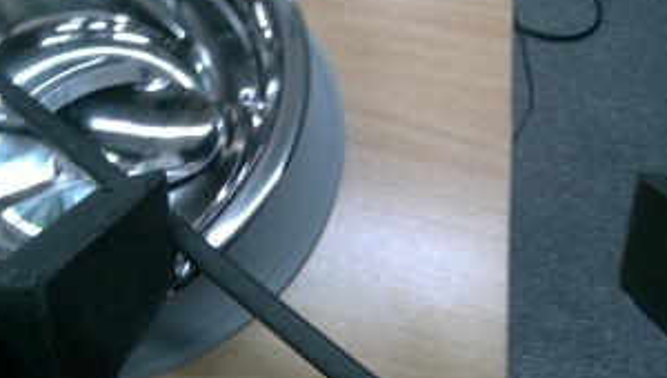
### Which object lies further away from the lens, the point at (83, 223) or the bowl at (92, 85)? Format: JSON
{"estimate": "bowl at (92, 85)"}

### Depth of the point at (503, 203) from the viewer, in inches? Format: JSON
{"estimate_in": 6.7}

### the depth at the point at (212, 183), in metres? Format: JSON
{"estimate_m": 0.146}

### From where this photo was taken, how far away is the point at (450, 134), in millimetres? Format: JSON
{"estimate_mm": 177}

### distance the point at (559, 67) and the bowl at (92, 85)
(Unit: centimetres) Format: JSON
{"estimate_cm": 100.5}

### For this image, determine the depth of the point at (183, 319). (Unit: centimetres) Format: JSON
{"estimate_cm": 14.5}

